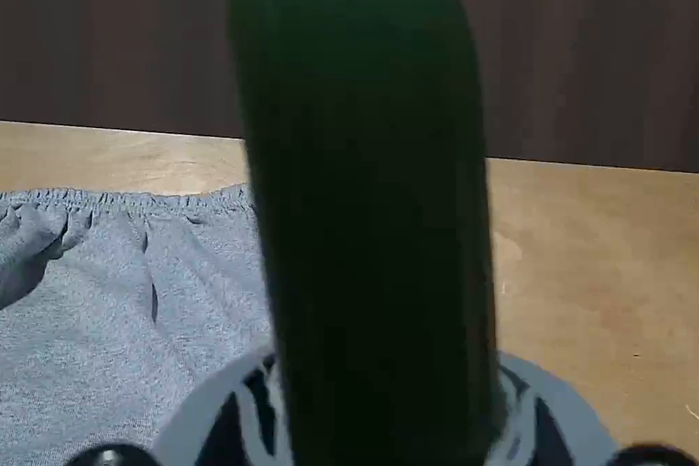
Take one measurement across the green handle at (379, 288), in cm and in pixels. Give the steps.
Actual span ≈ 2.7 cm
Edge pixels: (271, 304), (491, 272)
Span in the image = sqrt((491 - 271)^2 + (304 - 272)^2) = 222 px
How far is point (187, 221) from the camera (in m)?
0.333
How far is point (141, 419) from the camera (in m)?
0.210
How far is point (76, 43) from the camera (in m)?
1.086
